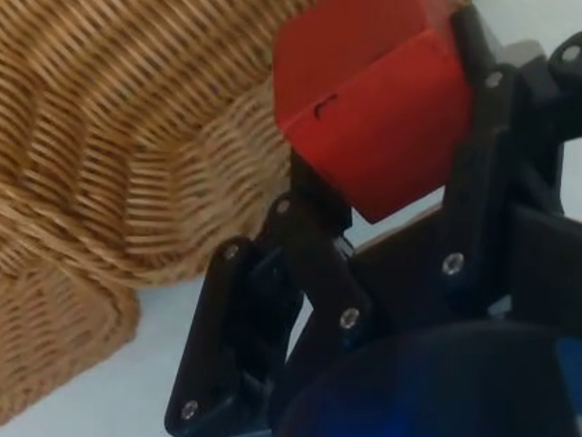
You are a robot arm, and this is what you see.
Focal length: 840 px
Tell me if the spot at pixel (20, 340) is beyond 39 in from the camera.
no
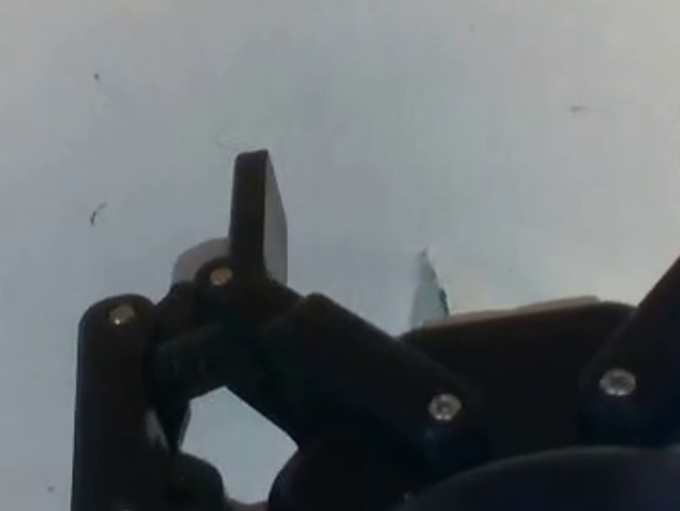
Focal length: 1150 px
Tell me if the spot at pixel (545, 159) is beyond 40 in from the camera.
no
